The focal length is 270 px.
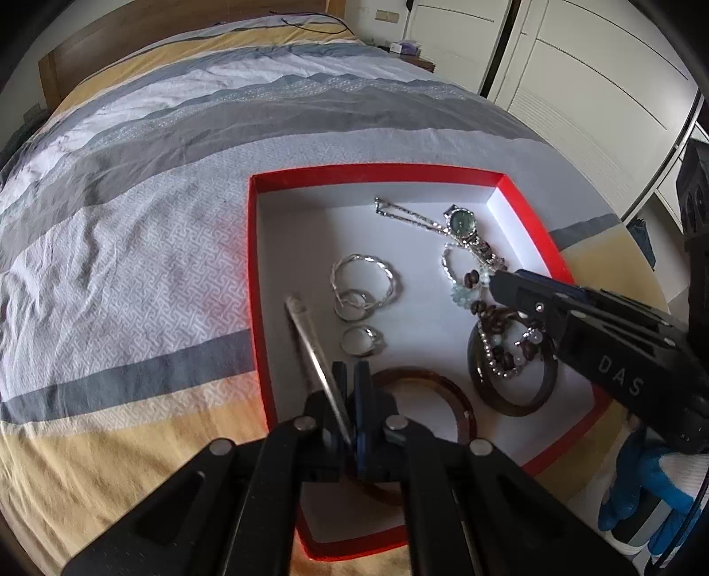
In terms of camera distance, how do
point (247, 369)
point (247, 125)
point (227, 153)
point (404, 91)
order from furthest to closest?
1. point (404, 91)
2. point (247, 125)
3. point (227, 153)
4. point (247, 369)

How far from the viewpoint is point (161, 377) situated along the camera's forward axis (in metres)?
0.12

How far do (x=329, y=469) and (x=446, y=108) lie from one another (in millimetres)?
475

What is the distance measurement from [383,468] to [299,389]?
0.07m

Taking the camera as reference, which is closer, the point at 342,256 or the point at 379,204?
the point at 342,256

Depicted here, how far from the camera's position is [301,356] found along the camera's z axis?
137mm

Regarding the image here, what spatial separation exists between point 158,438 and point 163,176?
0.725 feet

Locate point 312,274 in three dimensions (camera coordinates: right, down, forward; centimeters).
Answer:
(-2.3, -1.5, 16.2)

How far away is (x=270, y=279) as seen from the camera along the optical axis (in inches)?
6.13

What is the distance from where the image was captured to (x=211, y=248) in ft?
0.53

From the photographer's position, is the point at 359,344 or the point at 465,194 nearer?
the point at 359,344

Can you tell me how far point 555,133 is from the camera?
744 mm

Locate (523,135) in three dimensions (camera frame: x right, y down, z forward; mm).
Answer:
(305, -288, 346)

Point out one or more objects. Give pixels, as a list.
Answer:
- thin silver bangle [310, 341]
- red-rimmed white cardboard tray [259, 248]

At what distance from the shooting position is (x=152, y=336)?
0.13 metres

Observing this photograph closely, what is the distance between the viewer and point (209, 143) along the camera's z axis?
0.725 feet

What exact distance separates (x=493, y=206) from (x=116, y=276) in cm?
31.2

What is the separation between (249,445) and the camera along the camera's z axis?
0.07 m
